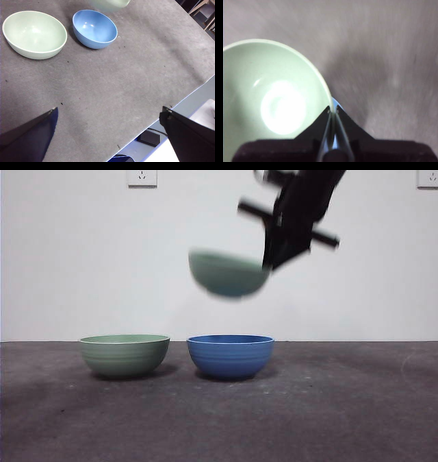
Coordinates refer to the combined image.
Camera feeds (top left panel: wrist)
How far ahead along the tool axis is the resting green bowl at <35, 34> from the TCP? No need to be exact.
~31 centimetres
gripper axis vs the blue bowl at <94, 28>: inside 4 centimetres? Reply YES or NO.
NO
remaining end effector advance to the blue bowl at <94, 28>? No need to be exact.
~41 centimetres
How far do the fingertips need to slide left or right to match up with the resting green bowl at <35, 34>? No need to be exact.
left by 20 centimetres
